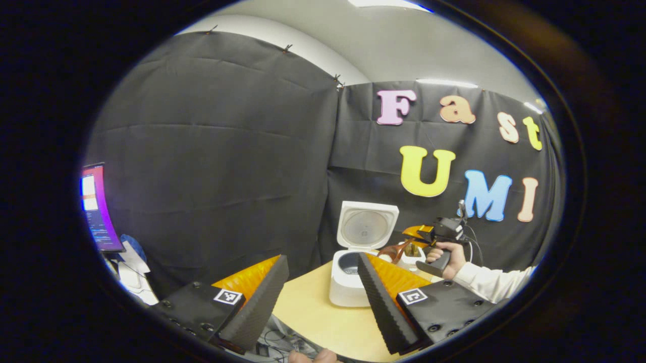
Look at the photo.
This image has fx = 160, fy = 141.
Comparing the cooker at (x=348, y=280) with point (x=326, y=245), the object at greater depth is point (x=326, y=245).
The camera sees point (x=307, y=139) at a depth of 1026 mm.
The actual distance between the cooker at (x=348, y=280) and point (x=381, y=68) is close to 3323 mm.
Of the two, point (x=364, y=78) and point (x=426, y=161), the farther is point (x=364, y=78).
